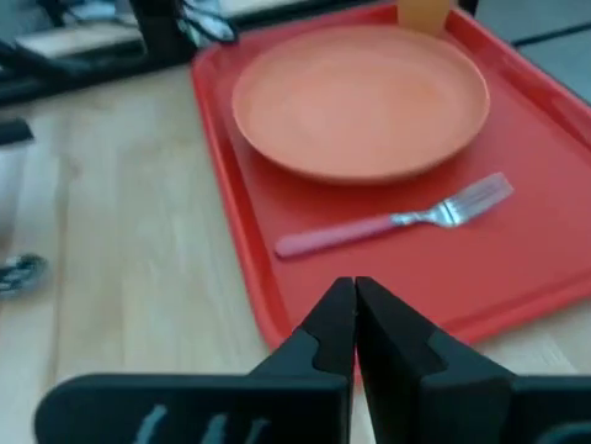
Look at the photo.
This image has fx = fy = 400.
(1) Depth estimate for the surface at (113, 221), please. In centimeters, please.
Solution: 36.2
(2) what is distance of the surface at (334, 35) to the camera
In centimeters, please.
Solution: 46.1
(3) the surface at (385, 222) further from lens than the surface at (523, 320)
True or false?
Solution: True.
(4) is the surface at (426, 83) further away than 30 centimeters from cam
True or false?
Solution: True.
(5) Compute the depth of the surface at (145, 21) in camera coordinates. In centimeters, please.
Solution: 47.5
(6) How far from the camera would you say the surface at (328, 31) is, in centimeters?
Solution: 46.1
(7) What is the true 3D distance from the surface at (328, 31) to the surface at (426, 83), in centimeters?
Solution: 13.4
